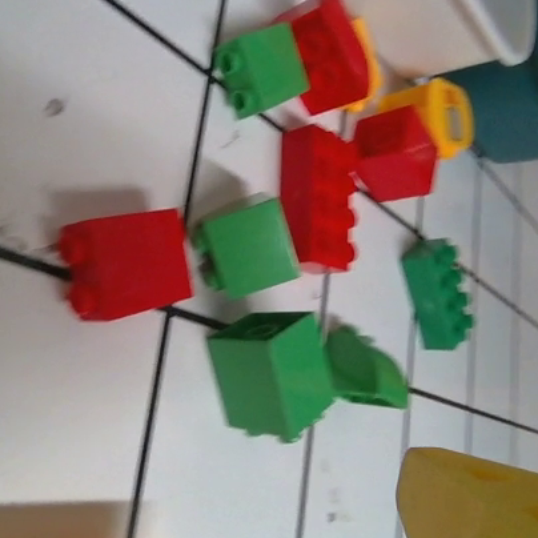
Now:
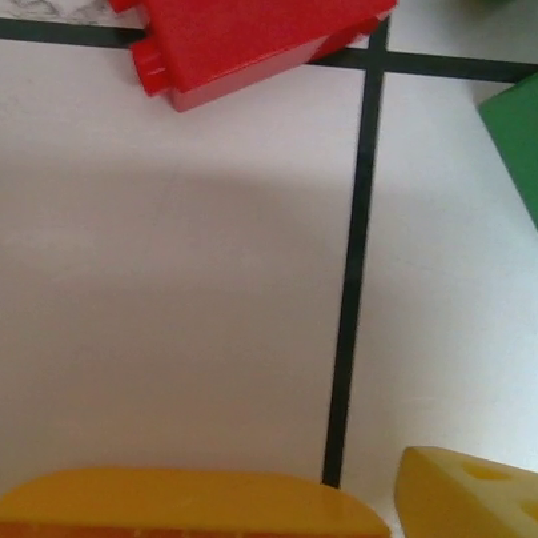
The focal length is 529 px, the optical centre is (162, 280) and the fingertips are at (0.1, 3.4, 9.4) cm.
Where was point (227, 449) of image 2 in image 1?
[79, 529]
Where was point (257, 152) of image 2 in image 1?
[116, 349]
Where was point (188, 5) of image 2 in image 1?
[116, 278]
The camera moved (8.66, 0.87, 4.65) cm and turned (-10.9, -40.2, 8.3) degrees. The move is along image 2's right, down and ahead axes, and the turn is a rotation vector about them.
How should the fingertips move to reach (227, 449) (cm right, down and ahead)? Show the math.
Same point in image 1: (79, 529)
Lens distortion: small
Corrected for the turn = (79, 529) rotated by (10.9, 40.2, -8.3) degrees = (511, 424)
Disparity in x = 511 - 227 = 284 px
Pixels from centre = 511 - 162 = 349 px
Depth = (focal length * move right - pixels from centre * move ahead) / disparity = (529 * 8.66 - 349 * 4.65) / 284 = (4581.14 - 1622.85) / 284 = 2958.29 / 284 = 10.4 cm
Right of the camera = (x - centre x) * depth / focal length = (227 - 162) * 10.4 / 529 = 1.3 cm
Down from the camera = (y - centre y) * depth / focal length = (449 - 280) * 10.4 / 529 = 3.3 cm
Offset = (right, down, depth) - fingertips = (1.3, 3.3, 10.4) - (0.1, 3.4, 9.4) = (1.2, -0.1, 1.0) cm
Between the fingers? maybe
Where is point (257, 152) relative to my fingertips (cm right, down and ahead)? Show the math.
Same point in image 1: (116, 349)
Lens distortion: small
Corrected for the turn = (116, 349) rotated by (10.9, 40.2, -8.3) degrees = (540, 223)
Disparity in x = 540 - 257 = 283 px
Pixels from centre = 540 - 162 = 378 px
Depth = (focal length * move right - pixels from centre * move ahead) / disparity = (529 * 8.66 - 378 * 4.65) / 283 = (4581.14 - 1757.7) / 283 = 2823.44 / 283 = 10.0 cm
Right of the camera = (x - centre x) * depth / focal length = (257 - 162) * 10.0 / 529 = 1.8 cm
Down from the camera = (y - centre y) * depth / focal length = (152 - 280) * 10.0 / 529 = -2.4 cm
Offset = (right, down, depth) - fingertips = (1.8, -2.4, 10.0) - (0.1, 3.4, 9.4) = (1.7, -5.8, 0.6) cm
Between the fingers? no
